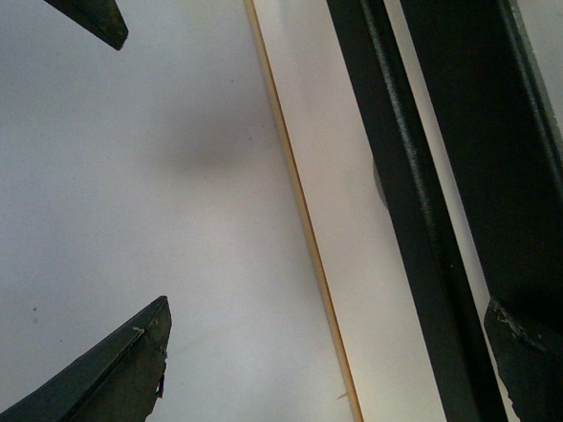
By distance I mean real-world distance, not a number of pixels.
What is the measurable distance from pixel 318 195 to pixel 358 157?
5.3cm

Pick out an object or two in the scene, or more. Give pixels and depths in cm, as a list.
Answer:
- handle (403, 229): 8.7 cm

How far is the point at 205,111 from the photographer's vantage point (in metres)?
0.24

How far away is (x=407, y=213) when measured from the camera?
3.32 inches

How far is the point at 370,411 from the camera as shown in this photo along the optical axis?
0.673 ft

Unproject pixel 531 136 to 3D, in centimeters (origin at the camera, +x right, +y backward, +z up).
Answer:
(5.6, -8.3, 1.7)

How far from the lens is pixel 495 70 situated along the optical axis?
8.7cm

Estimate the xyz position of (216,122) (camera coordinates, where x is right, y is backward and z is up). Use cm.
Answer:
(-4.0, -23.8, 5.5)

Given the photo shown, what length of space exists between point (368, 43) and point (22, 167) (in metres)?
0.20

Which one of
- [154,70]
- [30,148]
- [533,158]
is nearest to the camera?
[533,158]

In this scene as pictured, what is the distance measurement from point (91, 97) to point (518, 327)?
231mm

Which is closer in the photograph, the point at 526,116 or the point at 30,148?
the point at 526,116

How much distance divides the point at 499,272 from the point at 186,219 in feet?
0.56

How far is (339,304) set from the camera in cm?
21.6

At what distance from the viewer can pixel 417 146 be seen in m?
0.08

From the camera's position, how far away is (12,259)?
0.20 m

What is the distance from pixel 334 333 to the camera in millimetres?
232
